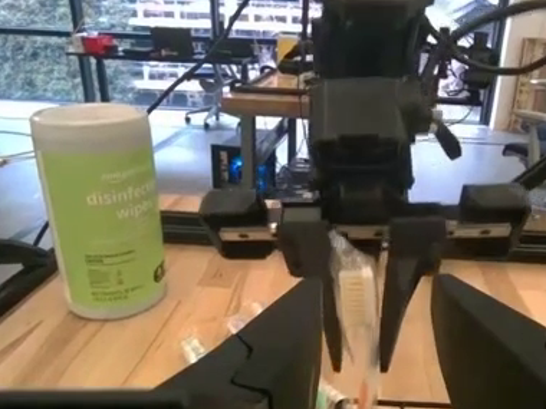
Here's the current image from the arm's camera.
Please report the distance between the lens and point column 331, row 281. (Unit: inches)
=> 9.5 inches
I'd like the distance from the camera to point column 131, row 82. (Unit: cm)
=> 431.9 centimetres
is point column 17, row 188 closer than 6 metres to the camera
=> yes
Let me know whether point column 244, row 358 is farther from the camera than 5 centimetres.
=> yes
